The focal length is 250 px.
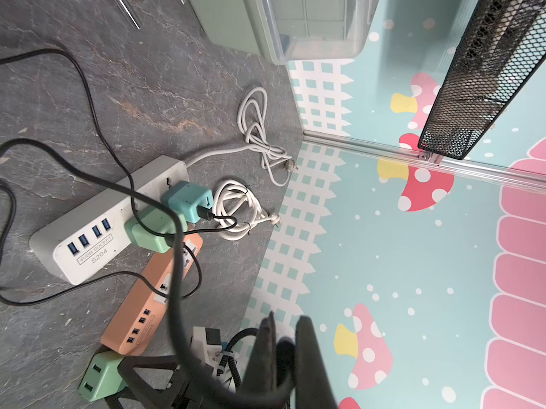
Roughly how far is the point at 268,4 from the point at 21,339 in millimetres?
373

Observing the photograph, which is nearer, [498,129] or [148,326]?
[148,326]

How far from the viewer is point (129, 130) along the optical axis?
28.1 centimetres

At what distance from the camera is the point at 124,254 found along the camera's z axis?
316mm

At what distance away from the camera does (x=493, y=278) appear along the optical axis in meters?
0.668

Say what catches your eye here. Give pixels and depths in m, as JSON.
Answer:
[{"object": "white power strip", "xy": [95, 232], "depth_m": 0.245}]

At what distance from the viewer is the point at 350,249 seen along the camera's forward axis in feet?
2.603

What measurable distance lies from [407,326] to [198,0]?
0.807 m

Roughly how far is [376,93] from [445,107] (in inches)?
11.57

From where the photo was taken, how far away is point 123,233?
0.270 meters

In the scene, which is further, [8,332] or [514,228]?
[514,228]

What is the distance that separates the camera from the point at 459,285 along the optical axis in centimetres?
68.4

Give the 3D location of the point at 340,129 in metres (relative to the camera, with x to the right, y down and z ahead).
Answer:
(0.237, -0.244, 0.857)

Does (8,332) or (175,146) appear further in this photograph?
(175,146)

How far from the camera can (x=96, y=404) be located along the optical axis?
1.104 ft

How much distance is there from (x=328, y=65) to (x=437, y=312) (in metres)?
0.682

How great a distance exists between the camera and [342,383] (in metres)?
0.695

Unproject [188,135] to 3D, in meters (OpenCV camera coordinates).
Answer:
(-0.120, -0.094, 0.365)
